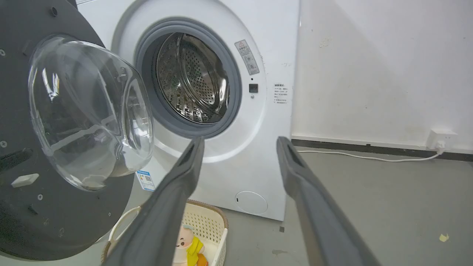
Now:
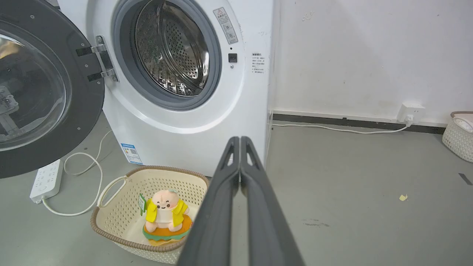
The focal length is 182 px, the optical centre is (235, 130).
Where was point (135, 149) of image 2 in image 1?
[149, 176]
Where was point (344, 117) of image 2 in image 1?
[368, 144]
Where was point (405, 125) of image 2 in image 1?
[436, 152]
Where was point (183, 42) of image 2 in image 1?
[201, 70]
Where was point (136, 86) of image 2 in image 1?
[155, 114]
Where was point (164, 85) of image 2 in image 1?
[182, 112]
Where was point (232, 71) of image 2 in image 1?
[252, 100]
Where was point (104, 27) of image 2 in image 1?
[127, 58]
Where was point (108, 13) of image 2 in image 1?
[132, 45]
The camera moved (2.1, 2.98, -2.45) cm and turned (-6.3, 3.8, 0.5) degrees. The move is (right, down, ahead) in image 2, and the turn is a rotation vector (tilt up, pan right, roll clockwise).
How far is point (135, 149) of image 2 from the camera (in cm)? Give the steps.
In image 1: (149, 176)
Lens distortion: small
Corrected for the turn = (149, 176) rotated by (6.3, -3.8, -0.5) degrees = (136, 157)
Disparity in y = 157 - 149 = 8 px, too small to triangulate
Estimated depth ≈ 74.5 cm
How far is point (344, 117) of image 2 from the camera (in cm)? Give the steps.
In image 1: (368, 144)
Lens distortion: small
Corrected for the turn = (368, 144) rotated by (6.3, -3.8, -0.5) degrees = (350, 123)
Disparity in x = 350 - 344 = 6 px, too small to triangulate
Estimated depth ≈ 99.8 cm
